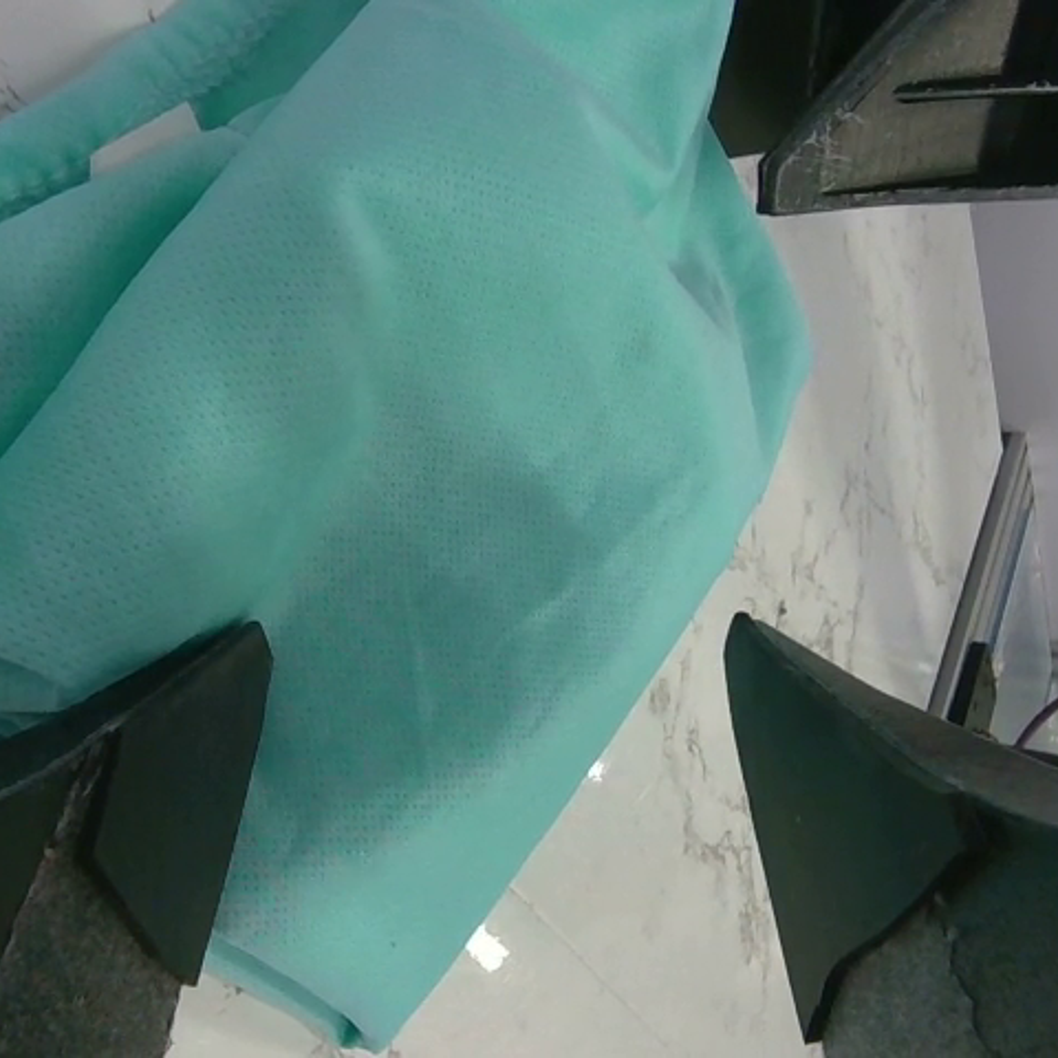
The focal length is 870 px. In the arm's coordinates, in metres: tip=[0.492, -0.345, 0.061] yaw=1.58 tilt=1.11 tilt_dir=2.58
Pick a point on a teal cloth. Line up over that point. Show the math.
Teal cloth: pixel (406, 369)
Going straight down, the gripper lands at: (443, 634)
Error right in the image ≈ -0.014 m
Error up in the image ≈ 0.046 m
Image right, in the arm's axes = (cos(yaw), sin(yaw)) = (cos(1.58), sin(1.58)) = (-0.009, 1.000)
Image up, in the arm's axes = (-sin(yaw), cos(yaw)) = (-1.000, -0.009)
Move = error right × image right + error up × image up = -0.014 × (-0.009, 1.000) + 0.046 × (-1.000, -0.009) = (-0.046, -0.014) m
Target = tip + move = (0.492, -0.345) + (-0.046, -0.014) = (0.446, -0.359) m
Distance to move = √((-0.046)² + (-0.014)²) = 0.048 m
Lined up to begin with (within 0.02 m)? 0.048 ≥ 0.02, so no
